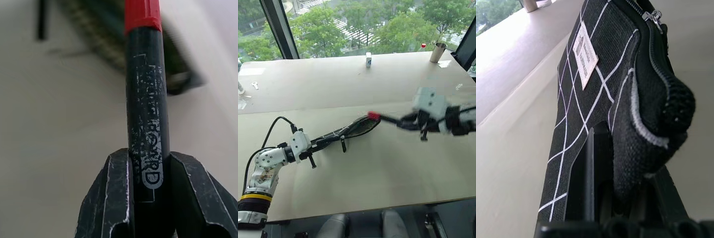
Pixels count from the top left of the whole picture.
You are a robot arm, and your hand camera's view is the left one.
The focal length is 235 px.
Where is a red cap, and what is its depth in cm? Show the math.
Location: (143, 7)
Opposite edges: (124, 12), (159, 10)
Size in the image = sqrt((159 - 124)^2 + (12 - 10)^2) = 35 px
Physical size ≈ 1.6 cm
Distance from the camera = focal length * physical size / size in the image = 235 * 1.6 / 35 = 10.7 cm
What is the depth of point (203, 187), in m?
0.067
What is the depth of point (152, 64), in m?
0.098
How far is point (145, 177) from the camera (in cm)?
8.4
